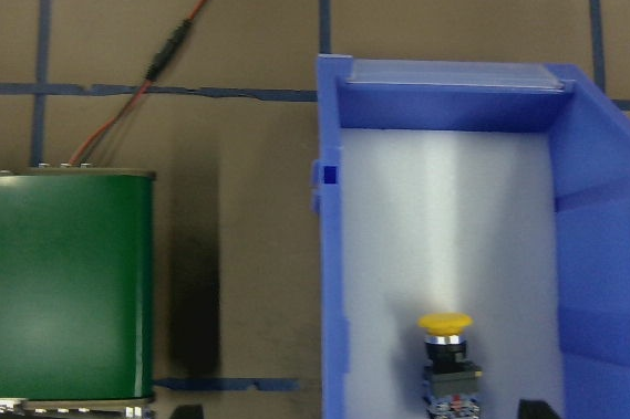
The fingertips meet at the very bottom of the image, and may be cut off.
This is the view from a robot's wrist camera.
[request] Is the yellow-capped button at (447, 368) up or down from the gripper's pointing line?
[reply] Down.
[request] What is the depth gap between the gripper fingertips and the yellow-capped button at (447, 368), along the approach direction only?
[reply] 20.1 cm.
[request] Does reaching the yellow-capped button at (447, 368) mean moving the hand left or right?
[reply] Right.
